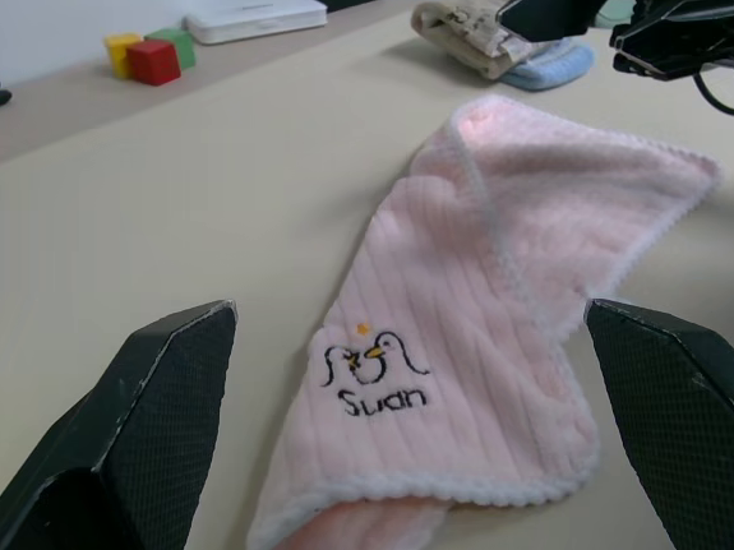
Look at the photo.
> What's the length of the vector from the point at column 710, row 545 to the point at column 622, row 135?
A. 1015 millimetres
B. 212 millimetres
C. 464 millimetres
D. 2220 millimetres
C
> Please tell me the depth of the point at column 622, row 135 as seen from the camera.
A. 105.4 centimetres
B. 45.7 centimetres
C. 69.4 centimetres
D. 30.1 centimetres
B
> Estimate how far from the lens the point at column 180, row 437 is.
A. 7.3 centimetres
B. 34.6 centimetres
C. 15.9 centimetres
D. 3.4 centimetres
A
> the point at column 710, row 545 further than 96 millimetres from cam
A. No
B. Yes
A
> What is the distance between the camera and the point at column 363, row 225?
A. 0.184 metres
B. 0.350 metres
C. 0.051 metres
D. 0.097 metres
B
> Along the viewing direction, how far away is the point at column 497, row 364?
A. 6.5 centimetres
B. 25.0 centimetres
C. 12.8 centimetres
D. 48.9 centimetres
B
